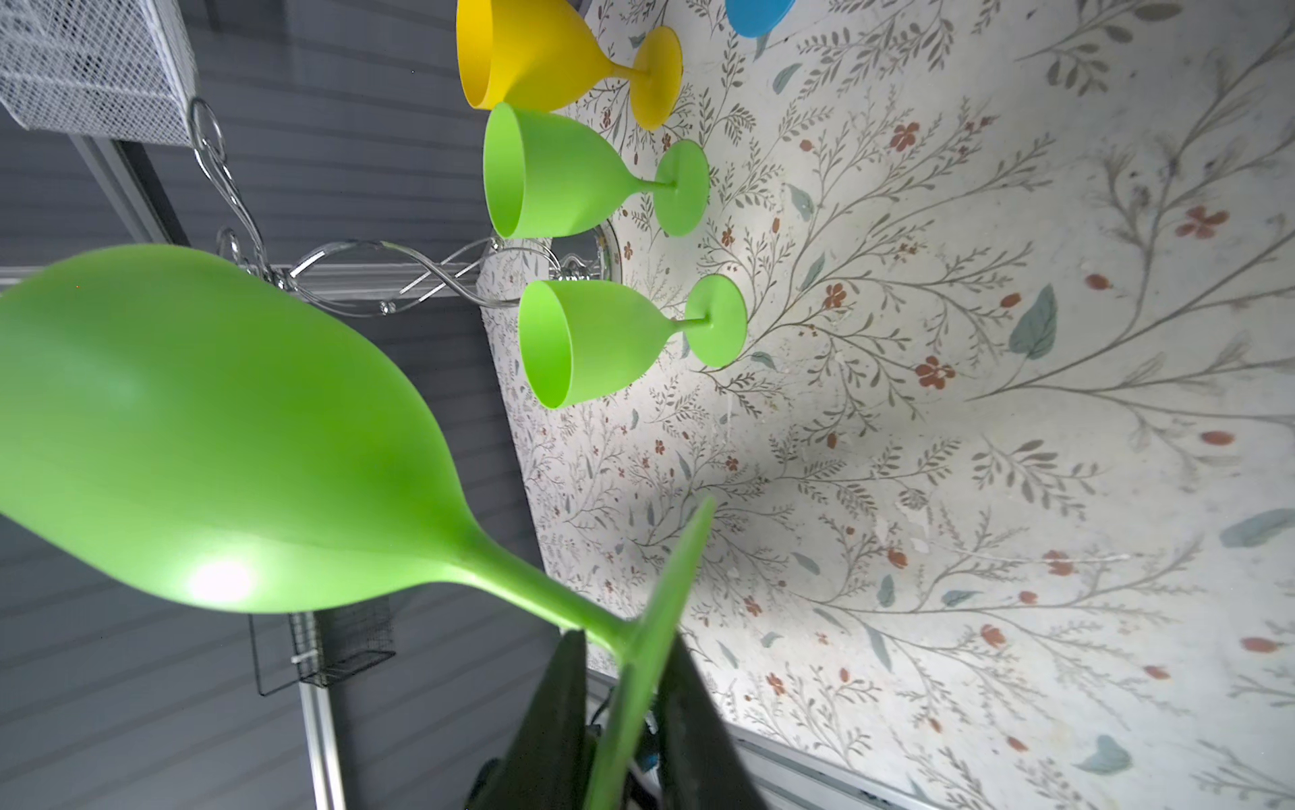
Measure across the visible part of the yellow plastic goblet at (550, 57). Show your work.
Physical size: about 18.5 cm
Endpoints: (457, 46), (681, 74)
Size in pixels = sqrt((681 - 457)^2 + (74 - 46)^2) = 226 px
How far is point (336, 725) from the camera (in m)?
0.682
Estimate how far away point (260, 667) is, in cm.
64.8
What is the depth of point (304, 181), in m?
0.636
